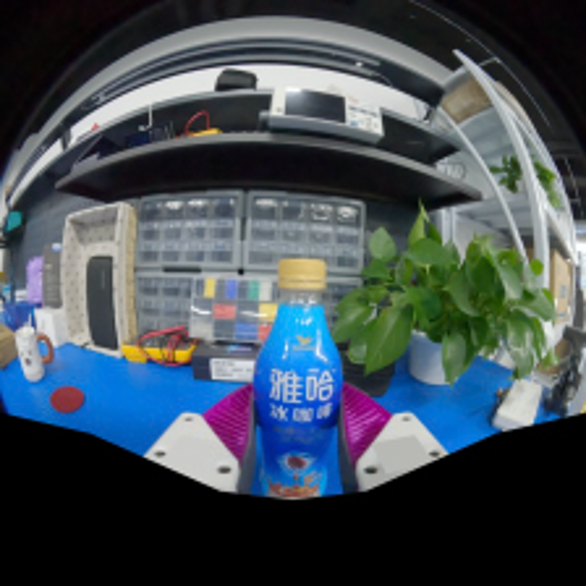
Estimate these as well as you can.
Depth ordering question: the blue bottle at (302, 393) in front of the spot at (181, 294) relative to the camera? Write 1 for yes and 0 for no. 1
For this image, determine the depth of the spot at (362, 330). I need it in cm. I'd estimate 32.3 cm.
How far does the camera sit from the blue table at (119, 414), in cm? I'd estimate 21.7 cm.
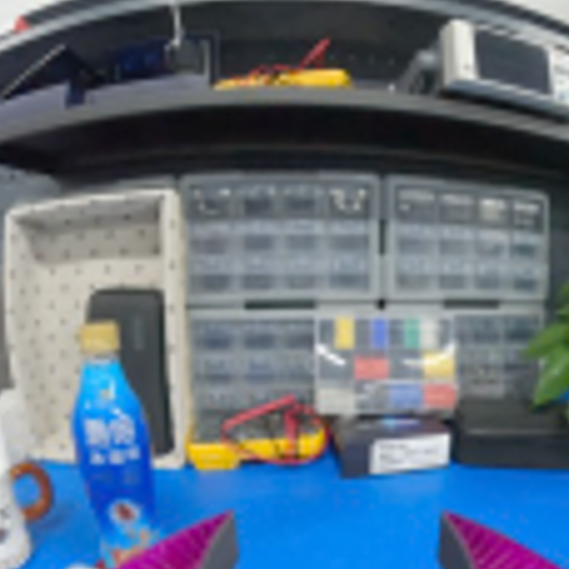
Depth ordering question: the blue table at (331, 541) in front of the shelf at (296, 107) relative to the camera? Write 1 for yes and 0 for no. 1
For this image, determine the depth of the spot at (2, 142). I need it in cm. I'd estimate 46.2 cm.
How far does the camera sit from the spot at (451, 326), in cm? I'd estimate 57.3 cm.
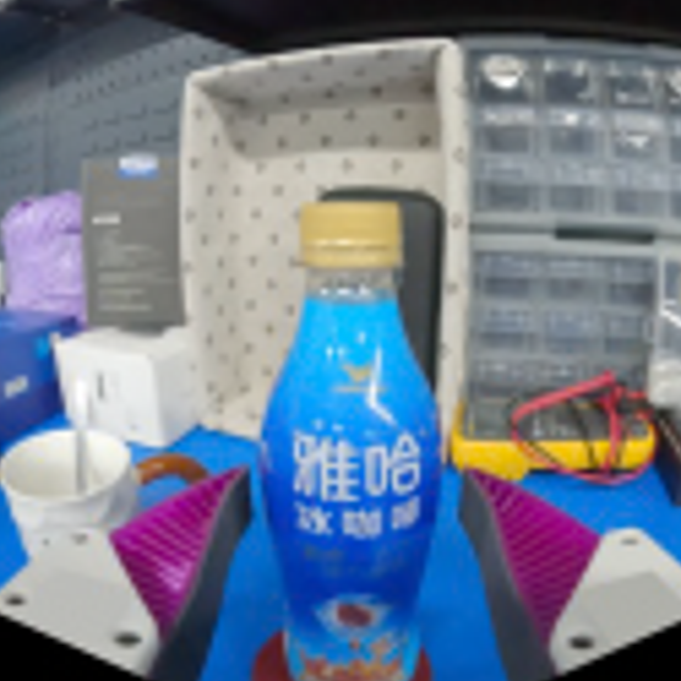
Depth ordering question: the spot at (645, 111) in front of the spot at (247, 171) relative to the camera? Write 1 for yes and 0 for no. 1
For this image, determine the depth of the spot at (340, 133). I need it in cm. I'd estimate 42.1 cm.
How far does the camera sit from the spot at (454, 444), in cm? I'd estimate 37.1 cm.
